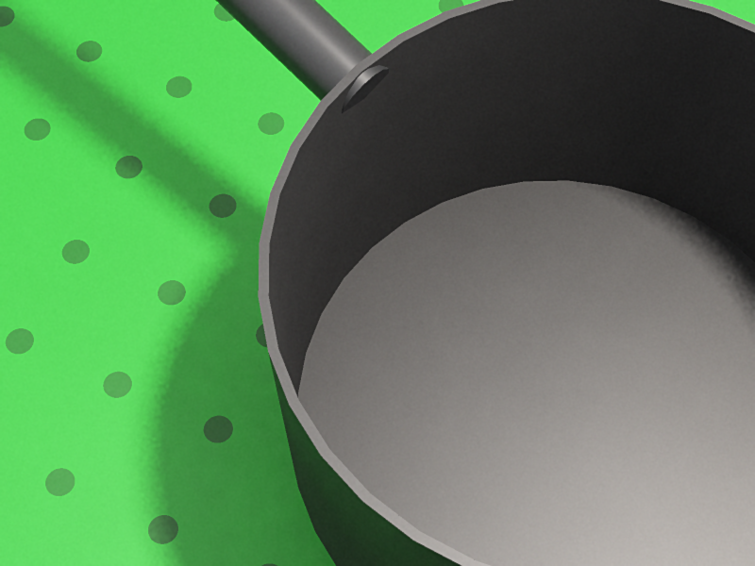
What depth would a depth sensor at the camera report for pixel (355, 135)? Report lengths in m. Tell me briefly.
Estimated at 0.516 m.
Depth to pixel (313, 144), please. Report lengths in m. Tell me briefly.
Somewhere near 0.489 m.
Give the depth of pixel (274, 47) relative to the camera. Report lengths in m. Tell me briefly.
0.501 m from the camera.
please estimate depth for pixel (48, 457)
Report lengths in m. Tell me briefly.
Estimated at 0.557 m.
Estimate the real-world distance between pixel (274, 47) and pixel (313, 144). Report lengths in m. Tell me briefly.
0.036 m
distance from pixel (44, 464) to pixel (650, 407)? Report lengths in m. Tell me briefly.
approx 0.213 m
